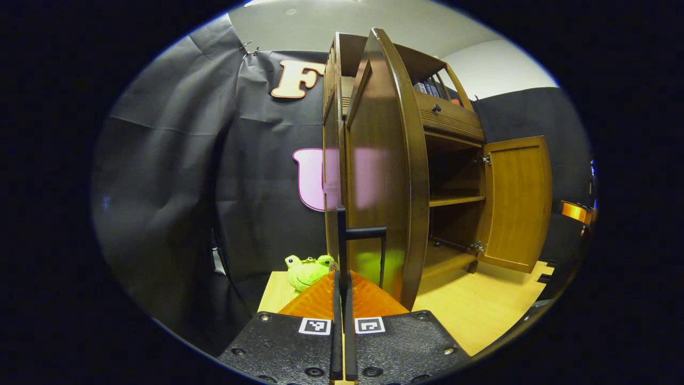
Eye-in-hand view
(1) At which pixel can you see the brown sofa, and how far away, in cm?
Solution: no brown sofa visible
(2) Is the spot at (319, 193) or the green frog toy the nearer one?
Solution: the green frog toy
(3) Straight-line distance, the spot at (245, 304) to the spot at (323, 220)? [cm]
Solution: 59.7 cm
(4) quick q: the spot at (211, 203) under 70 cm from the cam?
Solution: yes
